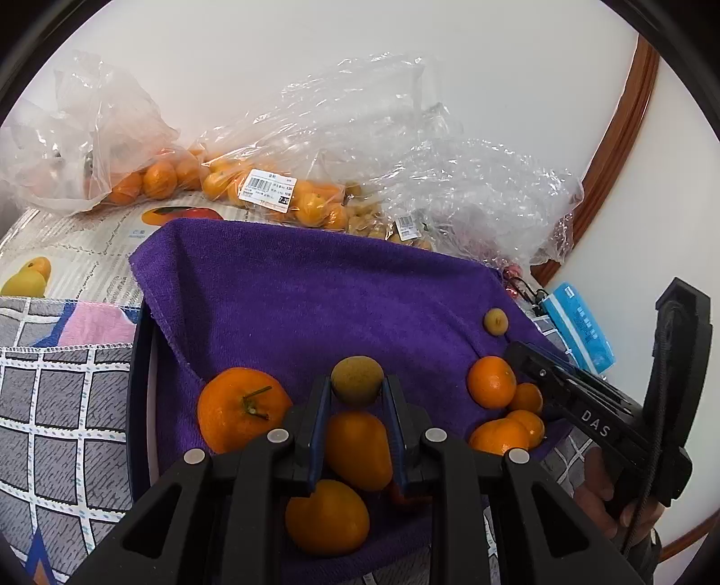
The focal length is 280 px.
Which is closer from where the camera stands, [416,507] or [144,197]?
[416,507]

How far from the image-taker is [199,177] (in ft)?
0.786

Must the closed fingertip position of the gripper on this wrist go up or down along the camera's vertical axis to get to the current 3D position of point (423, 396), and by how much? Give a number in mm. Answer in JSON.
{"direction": "down", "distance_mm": 21}

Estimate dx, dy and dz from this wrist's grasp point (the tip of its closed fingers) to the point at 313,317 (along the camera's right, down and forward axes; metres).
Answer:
(-0.028, -0.032, 0.057)

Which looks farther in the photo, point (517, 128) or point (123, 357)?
point (517, 128)

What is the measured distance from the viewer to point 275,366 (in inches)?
5.89

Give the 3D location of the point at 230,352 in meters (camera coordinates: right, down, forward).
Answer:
(-0.070, 0.022, 0.143)

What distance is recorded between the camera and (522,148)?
36.9 centimetres

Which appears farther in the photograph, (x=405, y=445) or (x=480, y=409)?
(x=480, y=409)

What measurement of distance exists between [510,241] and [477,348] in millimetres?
179

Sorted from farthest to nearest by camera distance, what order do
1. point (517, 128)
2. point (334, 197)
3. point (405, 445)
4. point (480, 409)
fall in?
point (517, 128) > point (334, 197) > point (480, 409) > point (405, 445)

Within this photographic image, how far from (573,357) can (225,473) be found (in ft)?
1.399

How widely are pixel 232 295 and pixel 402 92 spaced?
0.263 m

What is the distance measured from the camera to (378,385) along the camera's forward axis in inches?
4.59

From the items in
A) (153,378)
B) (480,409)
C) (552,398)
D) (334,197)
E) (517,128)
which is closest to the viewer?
(153,378)

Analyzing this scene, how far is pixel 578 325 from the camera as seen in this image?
12.42 inches

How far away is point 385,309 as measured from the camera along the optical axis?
223mm

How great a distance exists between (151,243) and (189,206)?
0.125 metres

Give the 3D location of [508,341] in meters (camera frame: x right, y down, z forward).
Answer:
(0.166, 0.031, 0.265)

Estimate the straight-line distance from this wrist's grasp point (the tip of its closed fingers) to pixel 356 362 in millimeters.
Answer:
17

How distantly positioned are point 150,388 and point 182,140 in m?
0.315

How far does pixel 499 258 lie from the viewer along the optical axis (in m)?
0.341

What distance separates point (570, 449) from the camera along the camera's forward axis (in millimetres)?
193

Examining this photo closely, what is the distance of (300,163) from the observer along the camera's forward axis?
25.8cm

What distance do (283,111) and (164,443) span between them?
300mm

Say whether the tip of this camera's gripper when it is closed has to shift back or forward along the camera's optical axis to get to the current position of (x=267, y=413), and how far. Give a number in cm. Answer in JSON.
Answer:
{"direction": "back", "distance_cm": 3.5}

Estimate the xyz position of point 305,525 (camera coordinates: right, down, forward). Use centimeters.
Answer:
(-1.8, 7.8, 7.9)
